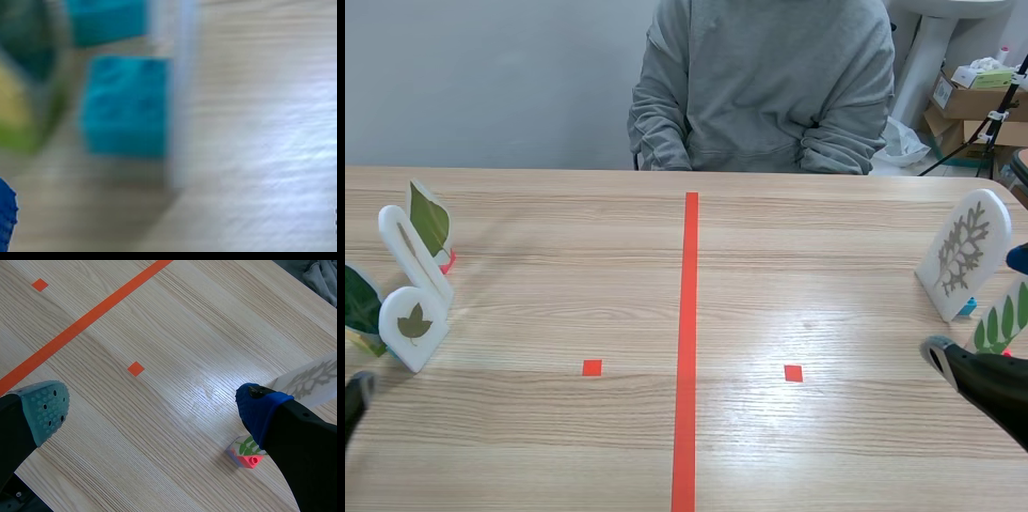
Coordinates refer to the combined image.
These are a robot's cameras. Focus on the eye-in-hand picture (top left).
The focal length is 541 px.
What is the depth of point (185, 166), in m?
0.205
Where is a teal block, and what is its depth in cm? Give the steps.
Location: (126, 106)
Edges: (124, 156), (125, 56)
Size in the image = √((125 - 124)² + (156 - 56)²) = 100 px
Real size ≈ 3.8 cm
Distance = focal length · real size / size in the image = 541 · 3.8 / 100 = 20.6 cm
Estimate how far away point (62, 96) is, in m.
0.221
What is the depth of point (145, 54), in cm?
22.9
